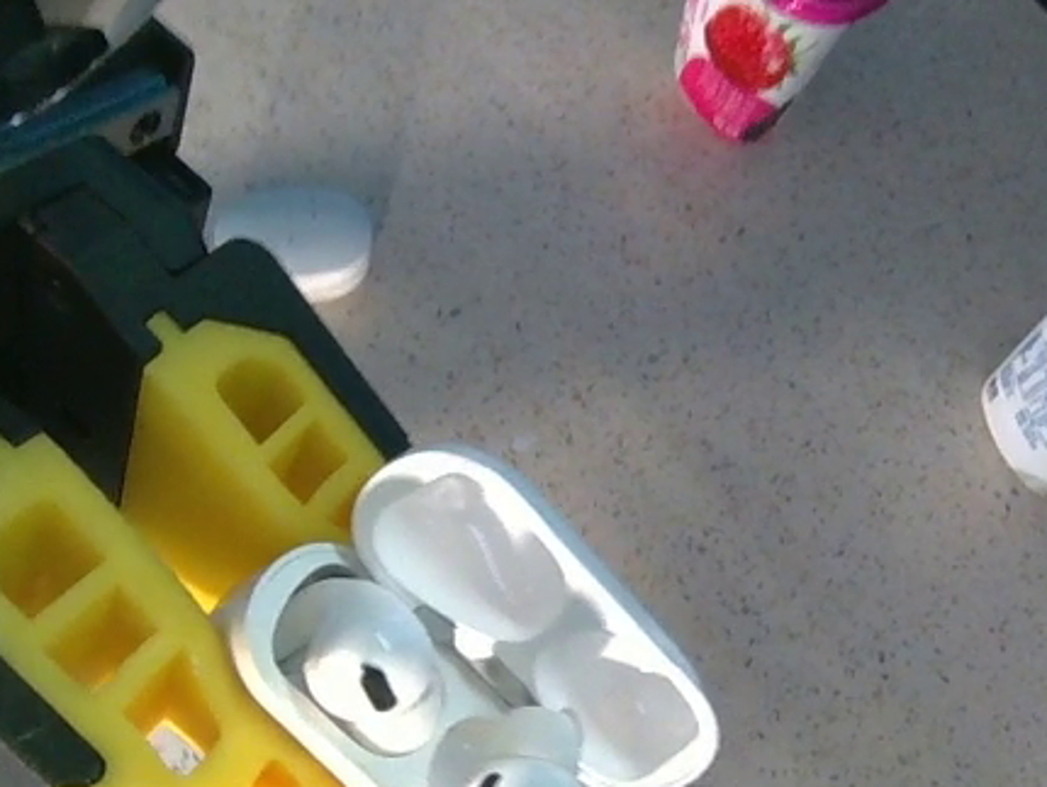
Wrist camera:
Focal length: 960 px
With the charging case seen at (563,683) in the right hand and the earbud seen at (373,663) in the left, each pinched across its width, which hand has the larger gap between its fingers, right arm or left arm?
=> right arm
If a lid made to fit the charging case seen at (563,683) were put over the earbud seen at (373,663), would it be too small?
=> no
